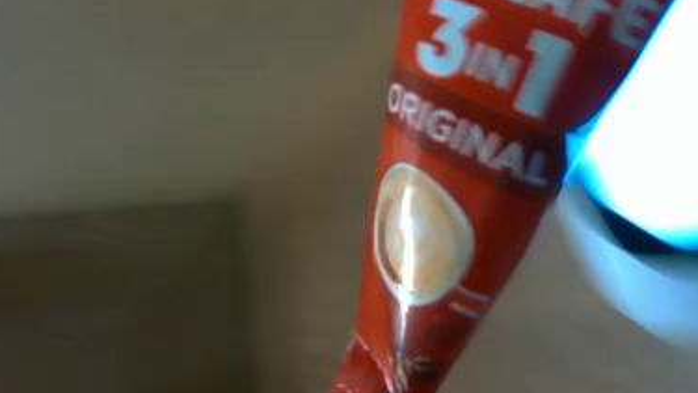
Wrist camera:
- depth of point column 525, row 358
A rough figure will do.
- 10 inches
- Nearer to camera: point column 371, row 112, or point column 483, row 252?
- Point column 483, row 252
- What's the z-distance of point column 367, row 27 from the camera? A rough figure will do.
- 15 inches
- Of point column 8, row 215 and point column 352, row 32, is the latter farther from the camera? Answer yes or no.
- No
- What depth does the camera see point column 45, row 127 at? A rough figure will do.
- 20 inches
